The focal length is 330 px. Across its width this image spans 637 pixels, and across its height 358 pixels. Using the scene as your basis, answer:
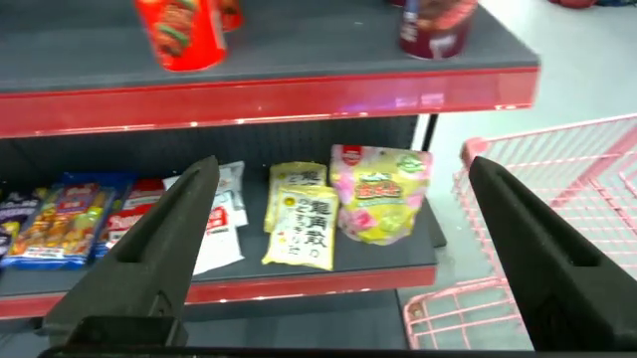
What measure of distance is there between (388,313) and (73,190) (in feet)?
2.85

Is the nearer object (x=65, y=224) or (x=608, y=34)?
(x=65, y=224)

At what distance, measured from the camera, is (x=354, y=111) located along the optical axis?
0.32 meters

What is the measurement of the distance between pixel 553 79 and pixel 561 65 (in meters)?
0.22

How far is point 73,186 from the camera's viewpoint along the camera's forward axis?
735 mm

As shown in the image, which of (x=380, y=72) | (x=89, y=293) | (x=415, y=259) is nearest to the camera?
(x=89, y=293)

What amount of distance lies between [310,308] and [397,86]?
0.82 metres

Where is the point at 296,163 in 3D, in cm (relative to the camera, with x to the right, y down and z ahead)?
(-5.1, -4.0, 79.2)

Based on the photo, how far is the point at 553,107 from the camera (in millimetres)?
1979

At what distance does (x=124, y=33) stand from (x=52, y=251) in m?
0.49

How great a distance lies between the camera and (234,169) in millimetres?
760

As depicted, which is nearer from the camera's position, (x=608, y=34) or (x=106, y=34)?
(x=106, y=34)

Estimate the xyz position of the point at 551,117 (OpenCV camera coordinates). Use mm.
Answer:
(1376, -368, 1913)

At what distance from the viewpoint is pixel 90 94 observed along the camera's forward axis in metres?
0.30

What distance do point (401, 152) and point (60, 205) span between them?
71.9 centimetres

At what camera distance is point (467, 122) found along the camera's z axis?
1.84 metres

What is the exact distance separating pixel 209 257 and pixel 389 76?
49.1 centimetres

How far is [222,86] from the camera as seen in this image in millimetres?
304

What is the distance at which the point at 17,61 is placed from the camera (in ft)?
1.12

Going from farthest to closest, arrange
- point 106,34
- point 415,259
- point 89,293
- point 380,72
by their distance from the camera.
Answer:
point 415,259
point 106,34
point 380,72
point 89,293

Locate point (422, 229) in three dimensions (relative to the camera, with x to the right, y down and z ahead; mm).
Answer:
(219, 102, 682)

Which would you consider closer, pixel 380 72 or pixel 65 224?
pixel 380 72

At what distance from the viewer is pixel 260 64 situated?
12.45 inches
